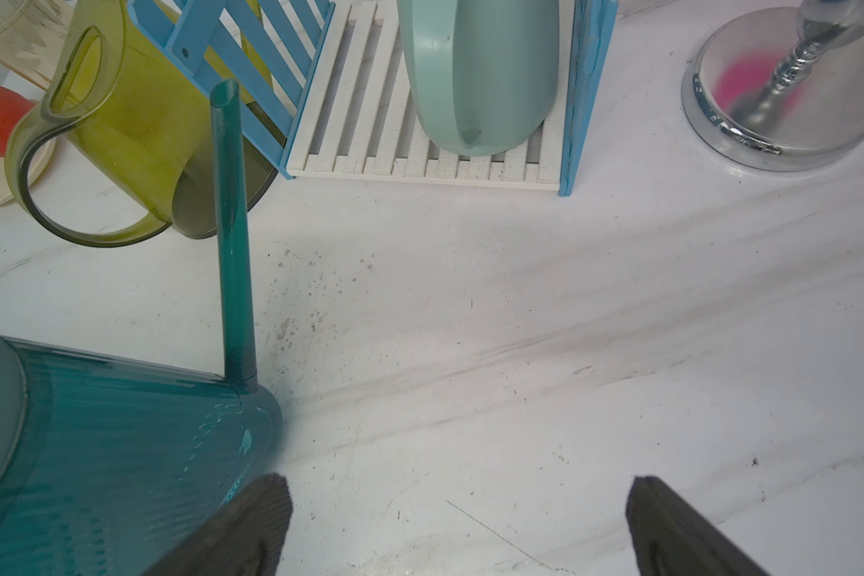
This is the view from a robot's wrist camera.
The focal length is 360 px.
Prompt: How far to go forward till I'm level with the pale mint green watering can?
Response: 19.7 cm

Prompt: how far should the hand go to the side and up or down to be in front of the pale mint green watering can
Response: right by 0.7 cm, then up by 12.7 cm

